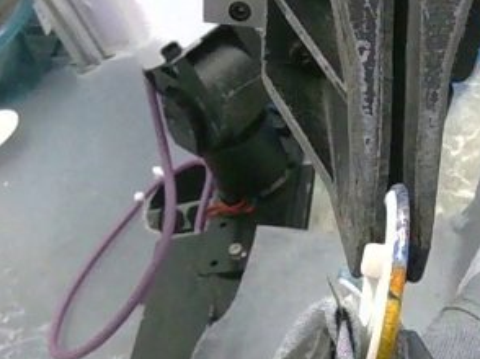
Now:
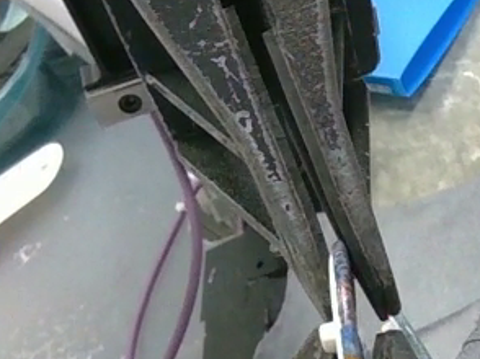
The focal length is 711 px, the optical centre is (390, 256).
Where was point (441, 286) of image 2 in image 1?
hidden
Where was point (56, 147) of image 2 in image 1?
[11, 114]
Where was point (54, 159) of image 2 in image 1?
[7, 124]
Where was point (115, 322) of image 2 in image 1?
[43, 290]
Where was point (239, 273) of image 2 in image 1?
[189, 267]
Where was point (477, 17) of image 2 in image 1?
[456, 98]
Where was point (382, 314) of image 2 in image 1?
moved
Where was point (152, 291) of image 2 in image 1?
[91, 268]
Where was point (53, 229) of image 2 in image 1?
out of view
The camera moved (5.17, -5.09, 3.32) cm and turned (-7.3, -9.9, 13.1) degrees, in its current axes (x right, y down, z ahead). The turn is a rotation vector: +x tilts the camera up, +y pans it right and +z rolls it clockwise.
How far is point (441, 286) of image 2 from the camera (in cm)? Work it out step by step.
Match in image 1: hidden, so can't triangulate
Depth by eye ≈ 43.8 cm
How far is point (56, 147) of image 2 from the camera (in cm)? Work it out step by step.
Match in image 1: (11, 114)
Lens distortion: small
Without the rotation = (11, 114) rotated by (7.3, 9.9, -13.1) degrees = (118, 105)
Shift in x = 118 − 56 = 62 px
Pixels from centre = 118 − 390 = -272 px
Depth = (focal length × move right − pixels from centre × move ahead) / shift = (711 × 5.17 − (-272) × 3.32) / 62 = (3675.87 − (-903.04)) / 62 = 4578.91 / 62 = 73.9 cm
